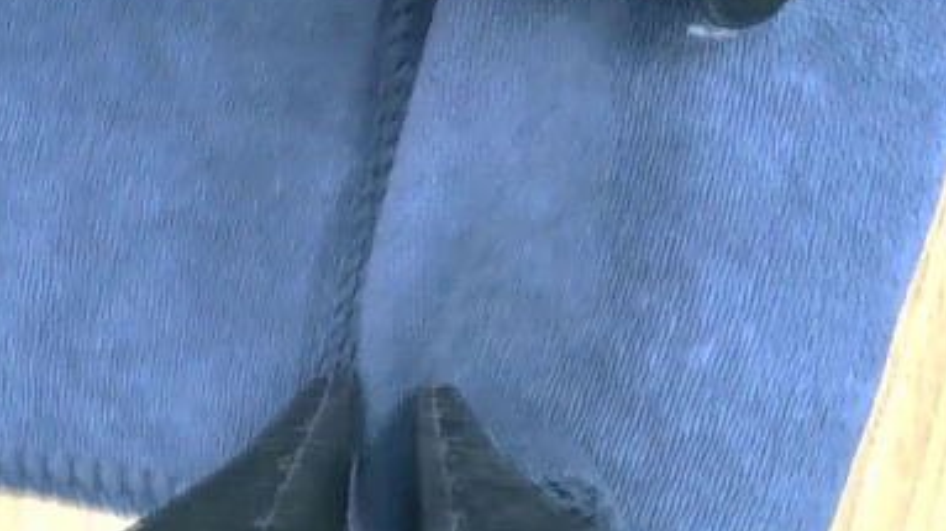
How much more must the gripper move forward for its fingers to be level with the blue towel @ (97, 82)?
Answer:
52mm more.
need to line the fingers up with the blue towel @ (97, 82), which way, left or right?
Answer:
Hmm, left.
